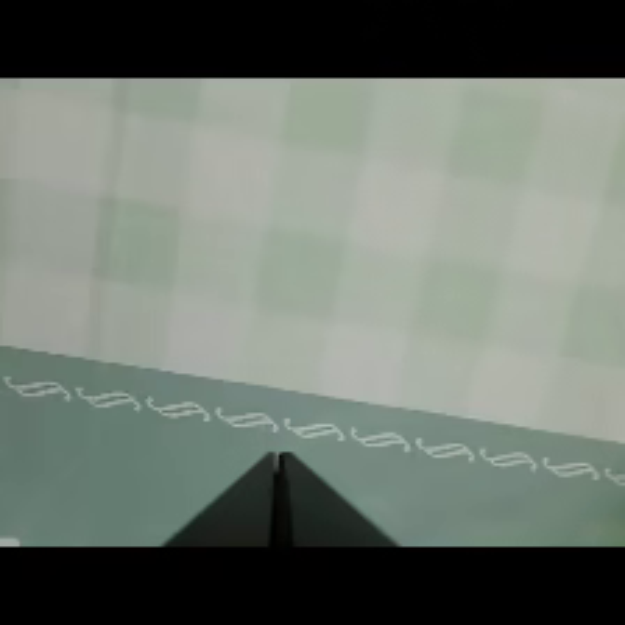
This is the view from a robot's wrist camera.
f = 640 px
depth of point 506,325: 33 cm
3D distance between point 386,191 and point 126,369: 16 cm
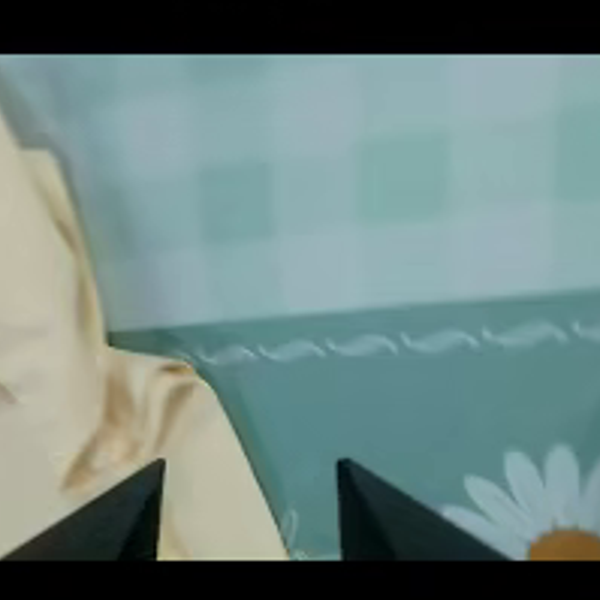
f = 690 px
depth of point 580,284: 30 cm
3D distance between point 269,236 and point 396,185: 7 cm
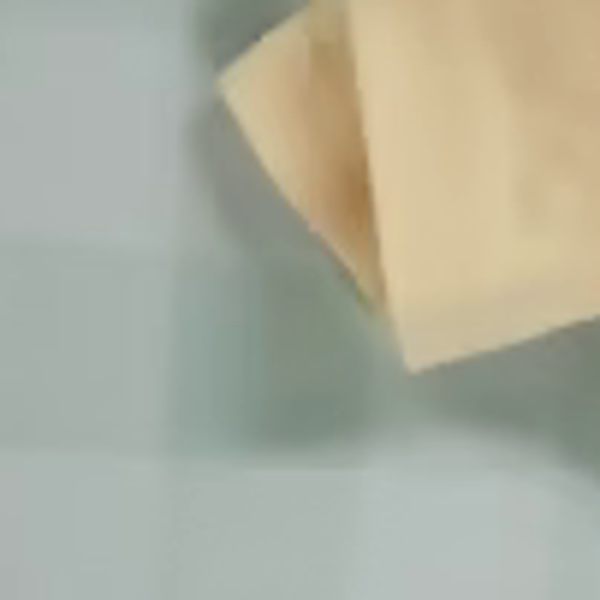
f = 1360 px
depth of point 181,68: 26 cm
3D distance between point 181,68 and point 240,169: 2 cm
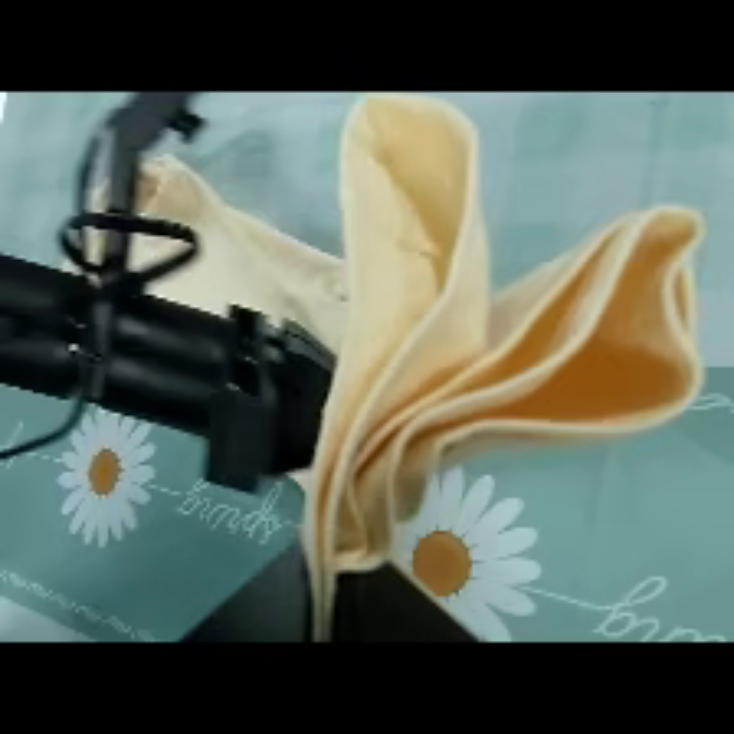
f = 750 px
depth of point 696,424: 38 cm
3D distance between point 578,204 and point 316,126: 22 cm
